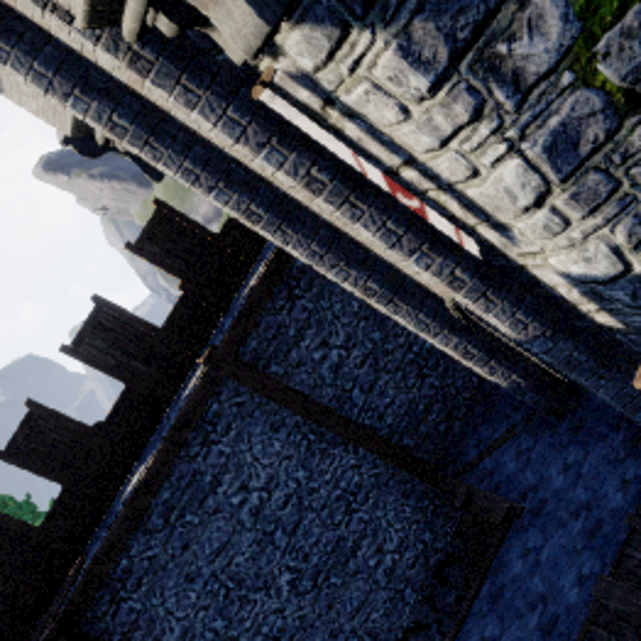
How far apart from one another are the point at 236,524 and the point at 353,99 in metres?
9.31

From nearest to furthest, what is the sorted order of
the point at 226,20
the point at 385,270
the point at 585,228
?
the point at 226,20, the point at 585,228, the point at 385,270

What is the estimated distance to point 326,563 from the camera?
1508 cm

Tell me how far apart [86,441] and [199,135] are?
646 centimetres

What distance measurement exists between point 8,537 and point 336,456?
562 cm

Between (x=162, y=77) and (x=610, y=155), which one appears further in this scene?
(x=162, y=77)

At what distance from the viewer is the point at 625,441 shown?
11.0 metres

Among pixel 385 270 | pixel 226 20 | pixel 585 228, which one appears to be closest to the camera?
pixel 226 20

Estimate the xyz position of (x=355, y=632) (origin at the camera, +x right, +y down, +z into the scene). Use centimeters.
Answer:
(74, 616, 1523)

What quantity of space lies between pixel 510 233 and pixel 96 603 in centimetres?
984

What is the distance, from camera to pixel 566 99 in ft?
22.0

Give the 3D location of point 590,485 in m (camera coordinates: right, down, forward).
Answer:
(4.09, 2.51, 11.18)

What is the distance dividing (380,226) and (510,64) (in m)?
2.69

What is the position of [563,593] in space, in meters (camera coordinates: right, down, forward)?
(3.45, 3.90, 10.46)

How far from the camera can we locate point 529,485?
41.3 ft

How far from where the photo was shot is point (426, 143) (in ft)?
24.5

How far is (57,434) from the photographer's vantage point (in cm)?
1480

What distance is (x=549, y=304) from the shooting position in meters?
9.53

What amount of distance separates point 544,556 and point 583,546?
2.75ft

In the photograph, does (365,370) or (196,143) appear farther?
(365,370)

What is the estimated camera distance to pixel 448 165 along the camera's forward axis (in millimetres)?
7624

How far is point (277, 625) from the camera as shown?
1481cm

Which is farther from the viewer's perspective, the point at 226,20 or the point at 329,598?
the point at 329,598
